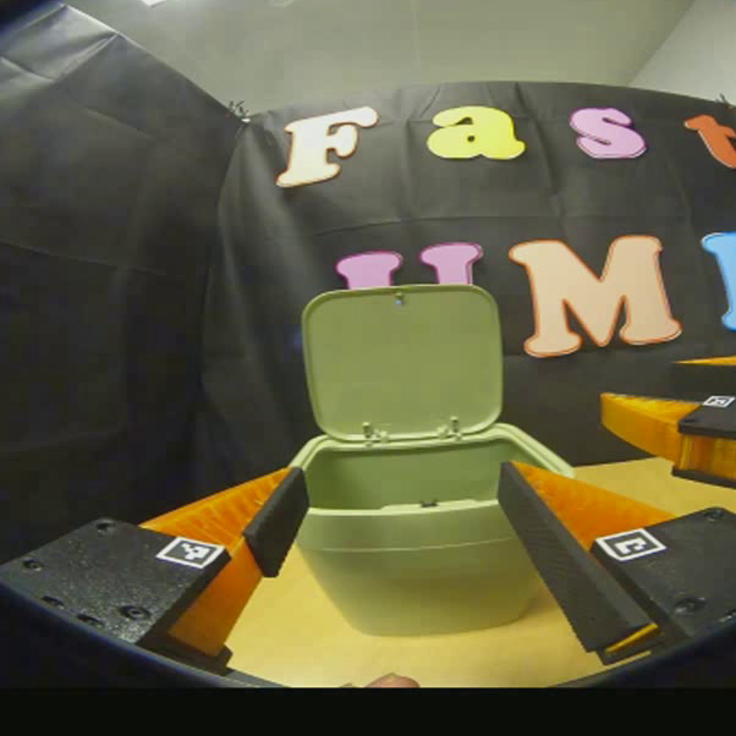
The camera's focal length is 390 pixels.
In the real world, how wide is the lid at [404, 364], in inches?
Answer:
7.9
Depth comparison between the lid at [404, 364] and the pale green bin at [426, 572]: which is farther?
Answer:
lid
Please determine how far apart the pale green bin at [426, 572] and the lid at [404, 364] are. (in inches)
Answer:
9.1
